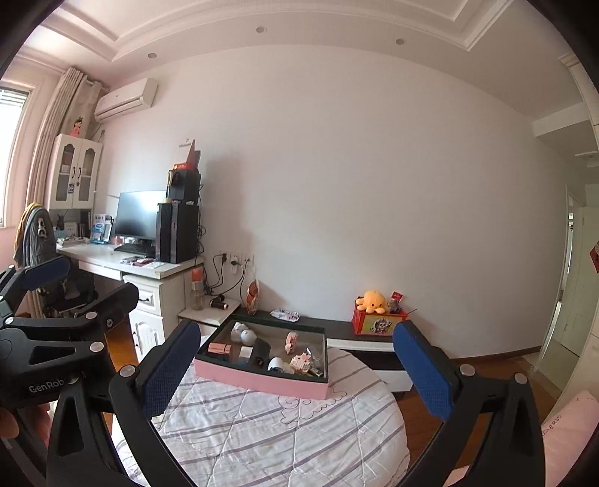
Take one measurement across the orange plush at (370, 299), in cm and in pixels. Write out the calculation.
Physical span ≈ 14.2 cm
Edges: (370, 313), (371, 290)
Span in pixels = sqrt((371 - 370)^2 + (313 - 290)^2) = 23 px
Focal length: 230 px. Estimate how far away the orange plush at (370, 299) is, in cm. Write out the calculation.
Distance = focal length * physical span / span in pixels = 230 * 14.2 / 23 = 142.0 cm
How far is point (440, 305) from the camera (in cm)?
150.9
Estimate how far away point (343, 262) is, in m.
1.535
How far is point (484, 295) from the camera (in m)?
1.459
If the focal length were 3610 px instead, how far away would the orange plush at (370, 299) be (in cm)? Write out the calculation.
Distance = focal length * physical span / span in pixels = 3610 * 14.2 / 23 = 2228.8 cm
